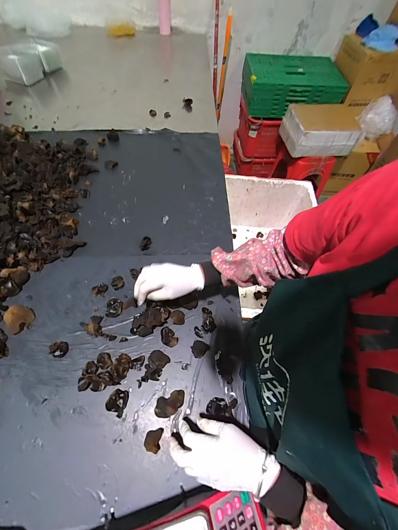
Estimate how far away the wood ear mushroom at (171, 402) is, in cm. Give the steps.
Edges: (154, 411), (184, 398)
True span ~ 6.5 cm
Span in pixels = sqrt((184 - 154)**2 + (411 - 398)**2) = 33 px
Focal length ~ 230 px
Distance = focal length * true span / span in pixels = 230 * 6.5 / 33 = 45.3 cm
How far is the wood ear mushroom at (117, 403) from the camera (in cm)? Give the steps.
Edges: (127, 391), (116, 417)
True span ~ 5.5 cm
Span in pixels = sqrt((127 - 116)**2 + (417 - 391)**2) = 28 px
Distance = focal length * true span / span in pixels = 230 * 5.5 / 28 = 45.2 cm
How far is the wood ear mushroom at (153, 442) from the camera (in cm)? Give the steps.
Edges: (159, 427), (154, 454)
True span ~ 5.0 cm
Span in pixels = sqrt((159 - 154)**2 + (454 - 427)**2) = 27 px
Distance = focal length * true span / span in pixels = 230 * 5.0 / 27 = 42.6 cm
